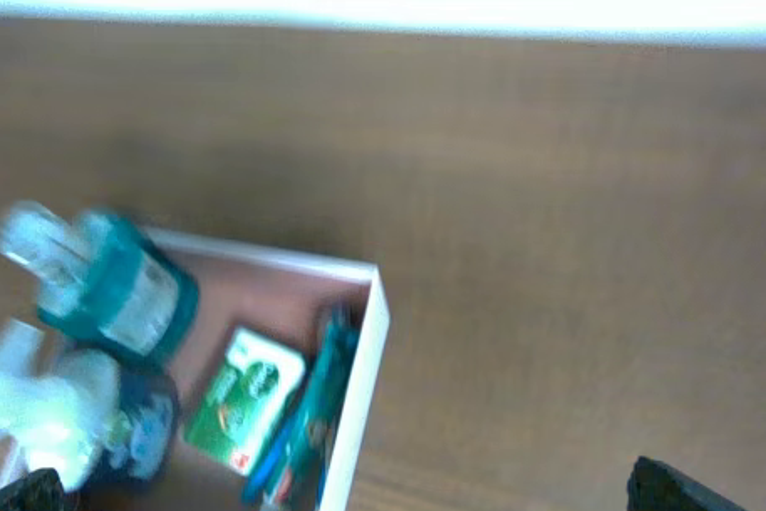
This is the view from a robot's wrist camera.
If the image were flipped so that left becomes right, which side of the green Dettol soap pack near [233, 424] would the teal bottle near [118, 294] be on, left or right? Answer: Right
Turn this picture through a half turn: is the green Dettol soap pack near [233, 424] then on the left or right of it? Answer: Right
